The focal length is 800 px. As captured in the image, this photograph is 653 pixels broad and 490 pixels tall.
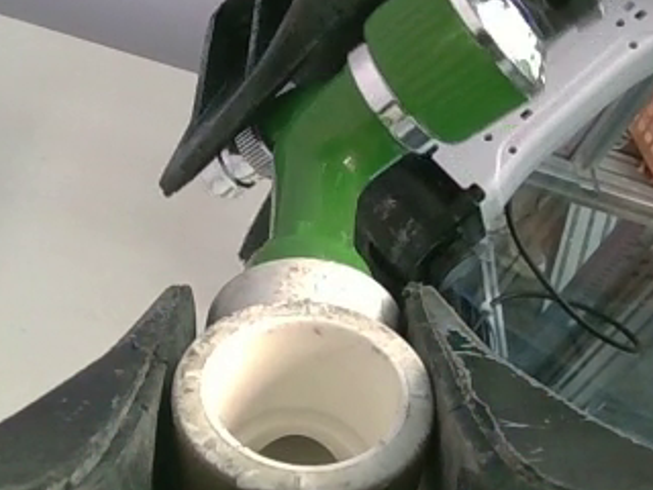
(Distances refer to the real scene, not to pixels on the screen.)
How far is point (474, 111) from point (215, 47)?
106 millimetres

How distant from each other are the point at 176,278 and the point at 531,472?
1.807 feet

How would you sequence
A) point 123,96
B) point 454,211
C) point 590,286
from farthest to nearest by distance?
point 590,286 → point 123,96 → point 454,211

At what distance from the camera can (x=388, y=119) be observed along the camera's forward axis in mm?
179

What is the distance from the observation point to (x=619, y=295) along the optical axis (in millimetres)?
827

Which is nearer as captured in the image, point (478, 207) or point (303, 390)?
point (303, 390)

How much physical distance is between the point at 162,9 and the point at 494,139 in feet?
1.417

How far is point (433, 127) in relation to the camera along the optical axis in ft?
0.581

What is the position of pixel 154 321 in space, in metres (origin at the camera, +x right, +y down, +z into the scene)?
(-0.027, 0.012, 0.126)

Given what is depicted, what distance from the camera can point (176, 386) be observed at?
105mm

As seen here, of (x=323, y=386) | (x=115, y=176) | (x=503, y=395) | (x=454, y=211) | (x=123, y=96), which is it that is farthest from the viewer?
(x=123, y=96)

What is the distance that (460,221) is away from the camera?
521 mm

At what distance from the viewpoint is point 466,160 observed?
0.534 m

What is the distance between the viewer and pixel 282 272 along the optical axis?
136 millimetres

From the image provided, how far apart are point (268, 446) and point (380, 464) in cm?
2.4

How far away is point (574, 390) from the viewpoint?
68.6 centimetres

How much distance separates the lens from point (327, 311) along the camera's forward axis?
0.119m

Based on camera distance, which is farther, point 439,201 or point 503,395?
point 439,201

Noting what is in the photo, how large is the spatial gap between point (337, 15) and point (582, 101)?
364 mm

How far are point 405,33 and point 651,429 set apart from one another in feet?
2.011

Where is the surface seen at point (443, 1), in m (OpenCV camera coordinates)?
(0.025, -0.052, 0.166)

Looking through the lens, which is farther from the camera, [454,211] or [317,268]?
[454,211]

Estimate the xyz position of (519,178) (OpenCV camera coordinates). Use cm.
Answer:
(13.0, -4.5, 53.6)
